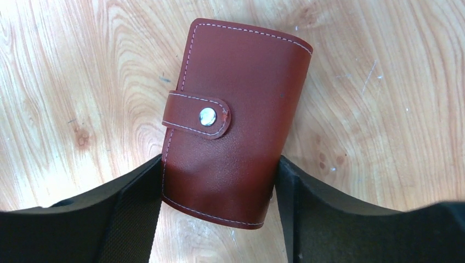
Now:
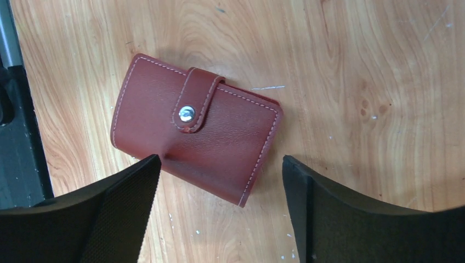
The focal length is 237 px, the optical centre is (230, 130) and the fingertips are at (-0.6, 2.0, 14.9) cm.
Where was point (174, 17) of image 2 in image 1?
[117, 90]
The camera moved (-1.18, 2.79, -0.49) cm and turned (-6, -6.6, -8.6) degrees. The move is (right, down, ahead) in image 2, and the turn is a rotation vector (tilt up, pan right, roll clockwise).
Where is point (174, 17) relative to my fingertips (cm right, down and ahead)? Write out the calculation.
Match in image 1: (117, 90)
Lens distortion: small
Without the rotation = (117, 90) rotated by (6, 6.6, 8.6) degrees = (155, 52)
Disparity in y = 52 − 17 = 35 px
Pixels from centre = 52 − 130 = -78 px
Depth = (focal length × move down − pixels from centre × move ahead) / disparity = (237 × 2.79 − (-78) × (-0.49)) / 35 = (661.23 − 38.22) / 35 = 623.01 / 35 = 17.8 cm
Right of the camera = (x − centre x) × depth / focal length = (174 − 230) × 17.8 / 237 = -4.2 cm
Down from the camera = (y − centre y) × depth / focal length = (17 − 130) × 17.8 / 237 = -8.5 cm
Offset = (right, down, depth) − fingertips = (-4.2, -8.5, 17.8) − (-0.6, 2.0, 14.9) = (-3.6, -10.5, 2.9) cm
Between the fingers? no
